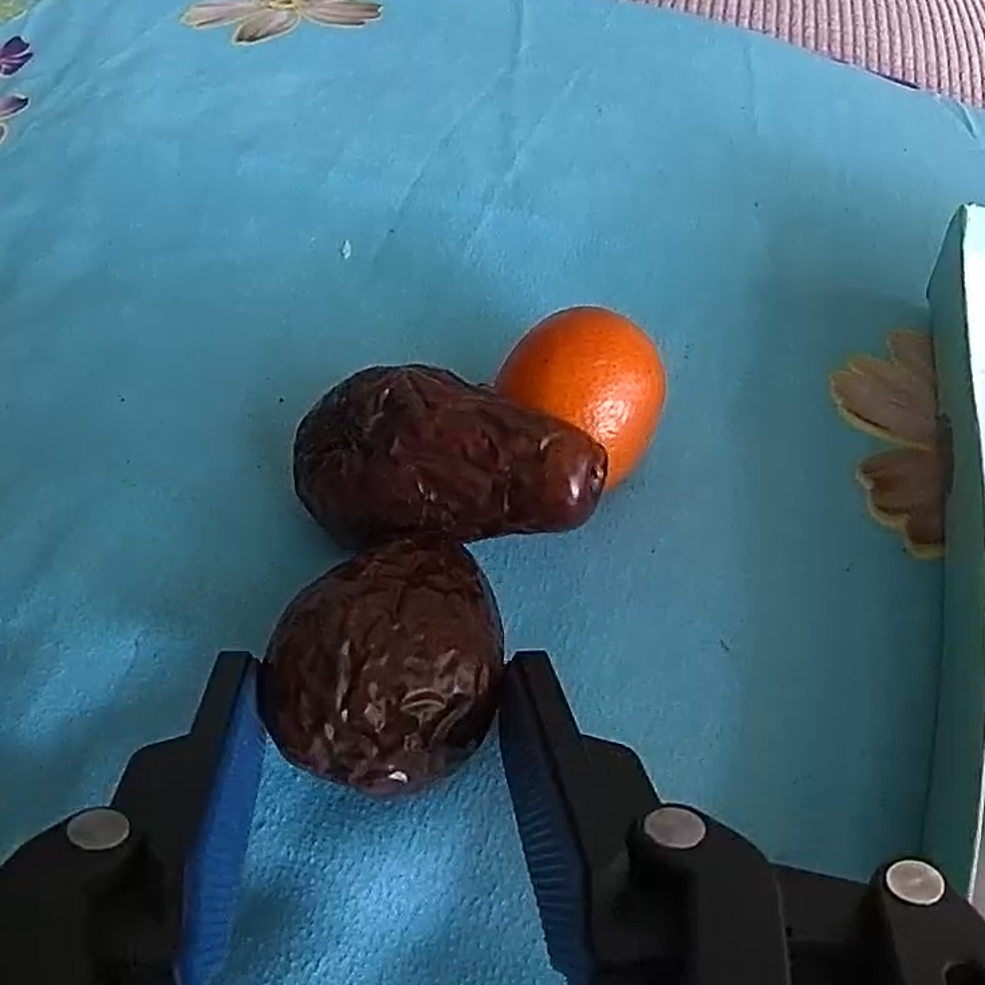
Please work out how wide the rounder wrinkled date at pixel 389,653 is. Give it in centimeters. Roughly 3 centimeters.
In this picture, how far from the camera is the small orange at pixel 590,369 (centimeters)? Roughly 14 centimeters.
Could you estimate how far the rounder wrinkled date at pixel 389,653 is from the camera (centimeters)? Maybe 11 centimeters.
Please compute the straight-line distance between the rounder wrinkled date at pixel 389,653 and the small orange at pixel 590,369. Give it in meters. It comes to 0.06 meters.
